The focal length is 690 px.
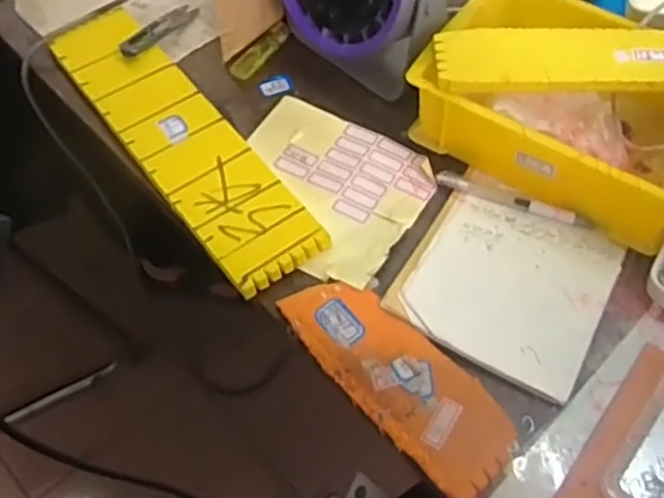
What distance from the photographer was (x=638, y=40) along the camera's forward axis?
54.2 centimetres

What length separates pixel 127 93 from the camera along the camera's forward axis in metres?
0.639

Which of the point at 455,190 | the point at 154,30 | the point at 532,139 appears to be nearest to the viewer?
the point at 532,139

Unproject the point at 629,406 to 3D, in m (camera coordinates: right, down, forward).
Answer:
(0.210, 0.111, 0.466)

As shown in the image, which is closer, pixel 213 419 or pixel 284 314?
pixel 284 314

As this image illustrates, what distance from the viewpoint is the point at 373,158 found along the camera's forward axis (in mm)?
598

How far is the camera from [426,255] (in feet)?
1.750

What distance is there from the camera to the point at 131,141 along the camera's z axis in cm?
60.7

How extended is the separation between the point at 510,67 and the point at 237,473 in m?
0.862

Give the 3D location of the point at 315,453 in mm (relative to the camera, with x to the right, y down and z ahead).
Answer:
(-26, 335, 1140)

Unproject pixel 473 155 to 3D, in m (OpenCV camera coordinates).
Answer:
(0.119, -0.079, 0.569)

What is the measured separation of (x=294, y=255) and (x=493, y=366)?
17.2cm

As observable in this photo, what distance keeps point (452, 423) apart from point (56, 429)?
35.51 inches

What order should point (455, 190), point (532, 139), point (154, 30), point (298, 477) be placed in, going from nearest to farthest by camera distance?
1. point (532, 139)
2. point (455, 190)
3. point (154, 30)
4. point (298, 477)

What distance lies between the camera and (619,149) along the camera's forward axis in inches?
21.70

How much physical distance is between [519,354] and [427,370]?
0.229ft

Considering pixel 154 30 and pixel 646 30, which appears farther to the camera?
pixel 154 30

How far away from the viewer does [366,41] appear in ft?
1.890

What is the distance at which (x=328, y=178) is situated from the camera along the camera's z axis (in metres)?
0.590

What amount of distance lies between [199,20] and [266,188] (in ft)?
0.759

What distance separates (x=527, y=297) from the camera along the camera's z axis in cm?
51.0

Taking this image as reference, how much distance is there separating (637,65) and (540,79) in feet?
0.271

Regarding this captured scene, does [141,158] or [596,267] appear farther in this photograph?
[141,158]
